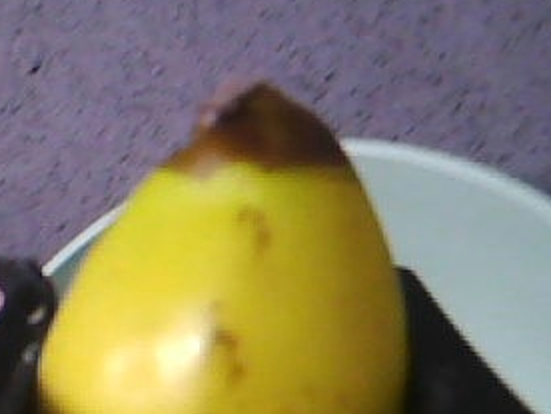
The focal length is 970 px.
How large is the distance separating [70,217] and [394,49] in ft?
0.48

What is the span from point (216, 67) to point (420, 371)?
0.32 meters

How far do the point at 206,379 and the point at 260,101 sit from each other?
28mm

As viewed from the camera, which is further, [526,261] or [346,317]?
[526,261]

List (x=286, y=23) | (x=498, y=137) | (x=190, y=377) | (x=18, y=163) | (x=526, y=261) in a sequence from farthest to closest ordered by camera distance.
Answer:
(x=18, y=163) → (x=286, y=23) → (x=498, y=137) → (x=526, y=261) → (x=190, y=377)

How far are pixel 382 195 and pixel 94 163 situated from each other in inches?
7.46

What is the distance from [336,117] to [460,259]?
125 millimetres

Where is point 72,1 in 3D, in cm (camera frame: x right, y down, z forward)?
(-9.7, -9.8, 45.6)

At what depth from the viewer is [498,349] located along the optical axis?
26.2 centimetres

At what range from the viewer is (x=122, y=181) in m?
0.39

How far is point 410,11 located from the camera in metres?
0.37

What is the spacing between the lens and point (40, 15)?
46.2 centimetres

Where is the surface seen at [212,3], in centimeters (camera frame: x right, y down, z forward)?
(-2.7, -8.8, 41.5)

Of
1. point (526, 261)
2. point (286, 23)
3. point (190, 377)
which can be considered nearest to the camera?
point (190, 377)

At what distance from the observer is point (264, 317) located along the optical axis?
0.269 ft

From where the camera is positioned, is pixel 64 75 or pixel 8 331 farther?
pixel 64 75

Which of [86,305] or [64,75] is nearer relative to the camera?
[86,305]

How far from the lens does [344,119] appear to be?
36.2cm

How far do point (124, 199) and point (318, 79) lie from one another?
0.296 feet

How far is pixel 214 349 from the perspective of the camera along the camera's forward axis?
0.264ft

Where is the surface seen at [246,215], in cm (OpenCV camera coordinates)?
(-0.3, 0.1, 8.6)

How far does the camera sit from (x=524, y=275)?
237mm

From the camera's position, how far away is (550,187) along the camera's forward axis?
1.047 feet
